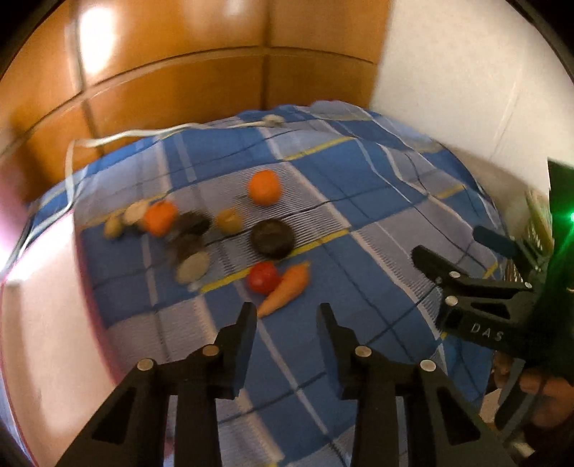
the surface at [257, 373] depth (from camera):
14.1 cm
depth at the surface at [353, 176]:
30.5 cm
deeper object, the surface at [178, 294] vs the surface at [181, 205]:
the surface at [181, 205]
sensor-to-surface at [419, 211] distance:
27.3 cm
